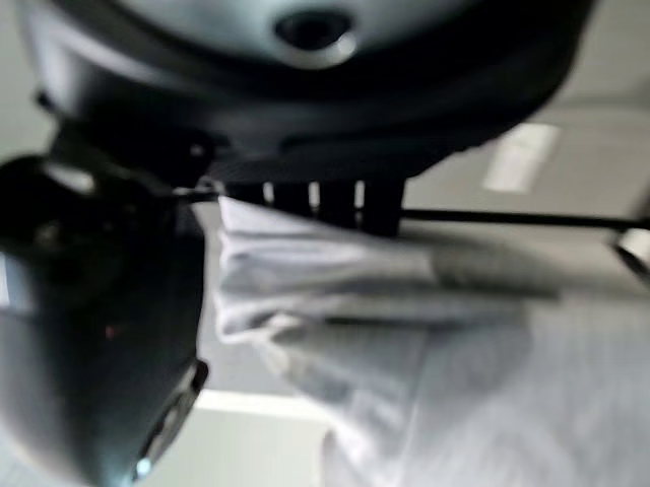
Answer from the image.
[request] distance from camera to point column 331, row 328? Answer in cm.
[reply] Point column 331, row 328 sits about 10 centimeters away.
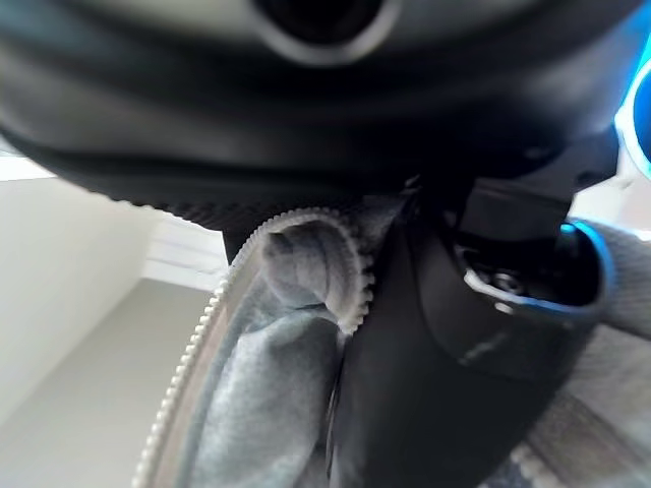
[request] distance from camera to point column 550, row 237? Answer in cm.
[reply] Point column 550, row 237 sits about 6 centimeters away.
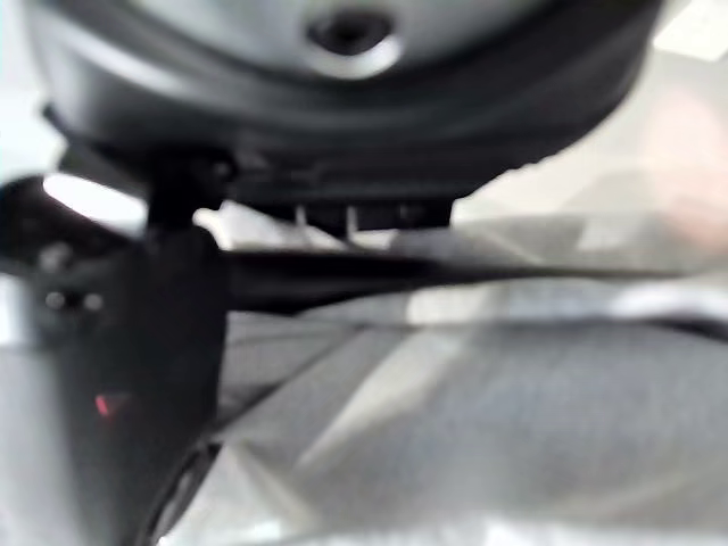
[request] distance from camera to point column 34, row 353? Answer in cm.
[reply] Point column 34, row 353 sits about 5 centimeters away.
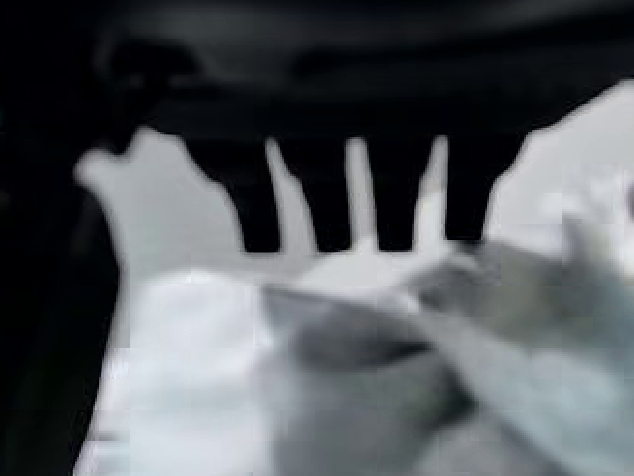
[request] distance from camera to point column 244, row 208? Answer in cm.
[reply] Point column 244, row 208 sits about 13 centimeters away.
